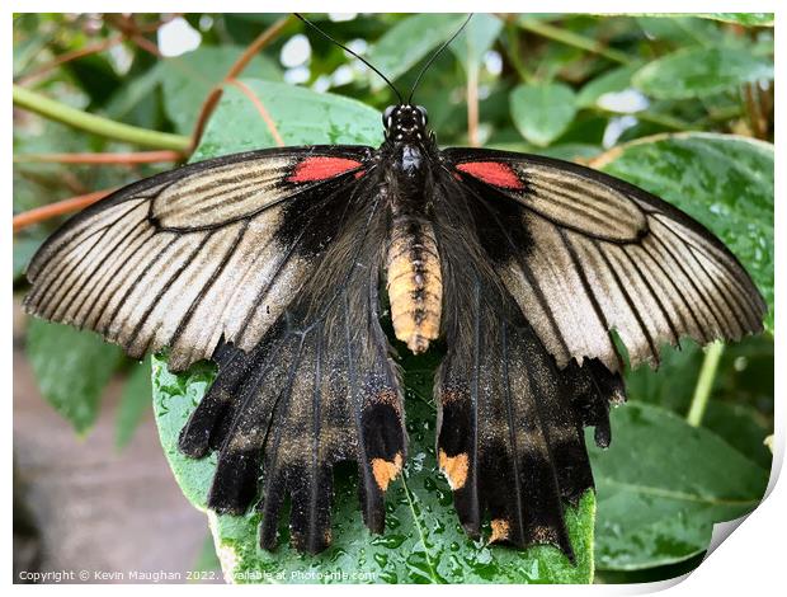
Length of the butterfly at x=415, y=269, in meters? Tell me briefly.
The longest measurement of the butterfly at x=415, y=269 is around 0.126m.
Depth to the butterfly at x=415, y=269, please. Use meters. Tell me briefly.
Looking through the camera, the butterfly at x=415, y=269 is about 0.211m away.
